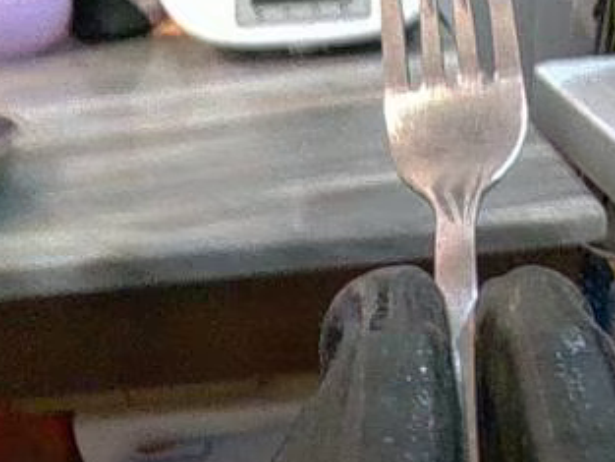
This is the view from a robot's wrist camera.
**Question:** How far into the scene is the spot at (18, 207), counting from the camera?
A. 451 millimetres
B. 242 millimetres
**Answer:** A.

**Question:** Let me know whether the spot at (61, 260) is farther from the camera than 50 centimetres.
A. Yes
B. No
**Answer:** B.

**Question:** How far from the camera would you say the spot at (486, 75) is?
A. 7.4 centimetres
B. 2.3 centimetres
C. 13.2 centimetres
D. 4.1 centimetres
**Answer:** C.

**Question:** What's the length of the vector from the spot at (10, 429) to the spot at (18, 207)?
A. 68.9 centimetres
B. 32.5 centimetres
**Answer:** A.

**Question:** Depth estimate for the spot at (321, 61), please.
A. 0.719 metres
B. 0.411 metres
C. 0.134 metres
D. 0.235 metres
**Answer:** A.

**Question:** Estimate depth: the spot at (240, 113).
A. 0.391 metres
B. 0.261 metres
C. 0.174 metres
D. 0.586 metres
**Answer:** D.

